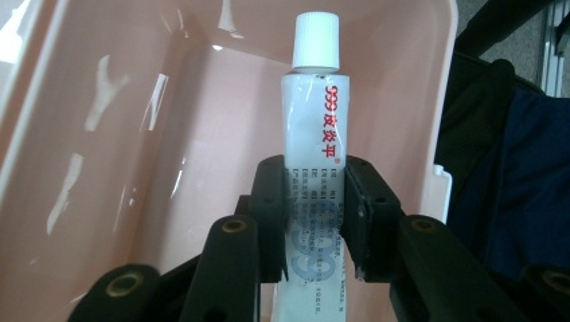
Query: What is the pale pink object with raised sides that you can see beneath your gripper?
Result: It is a plastic bin or tray.
Query: Say the depth of the spot at pixel (274,44).
Result: 22.5 cm
Query: Camera-to-white tube at (316,126) range?
Result: 9.5 cm
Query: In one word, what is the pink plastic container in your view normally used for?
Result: Storage
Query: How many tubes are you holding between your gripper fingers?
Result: One tube.
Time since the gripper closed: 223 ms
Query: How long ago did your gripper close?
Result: 223 ms ago.
